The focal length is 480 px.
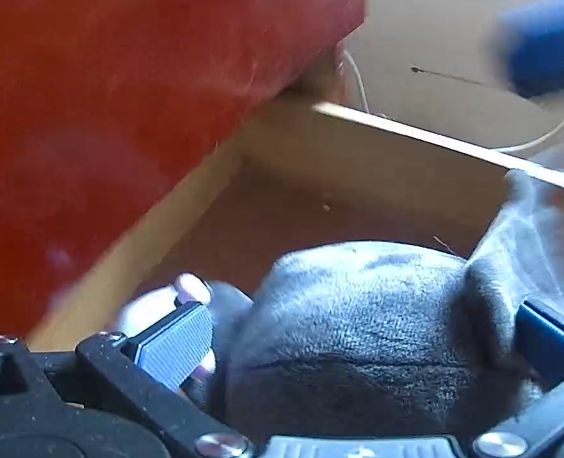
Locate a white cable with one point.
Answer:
(547, 135)

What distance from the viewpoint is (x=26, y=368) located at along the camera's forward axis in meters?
0.08

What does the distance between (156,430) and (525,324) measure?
0.321ft

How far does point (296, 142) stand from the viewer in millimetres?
413

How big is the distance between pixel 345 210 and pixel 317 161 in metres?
0.05

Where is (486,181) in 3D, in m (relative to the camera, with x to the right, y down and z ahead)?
(0.156, -0.036, 0.343)

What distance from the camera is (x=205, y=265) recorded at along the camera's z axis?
382 mm

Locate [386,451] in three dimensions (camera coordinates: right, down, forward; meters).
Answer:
(0.014, 0.031, 0.061)

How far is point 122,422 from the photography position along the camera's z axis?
67 millimetres

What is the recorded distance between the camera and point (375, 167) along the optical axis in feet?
1.27

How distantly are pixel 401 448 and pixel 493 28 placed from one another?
31.34 inches

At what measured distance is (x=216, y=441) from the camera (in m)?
0.07

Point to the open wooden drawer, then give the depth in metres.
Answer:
(482, 170), 0.340 metres

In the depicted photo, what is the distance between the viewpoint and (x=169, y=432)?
0.07 m

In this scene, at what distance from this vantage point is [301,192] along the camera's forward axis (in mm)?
429
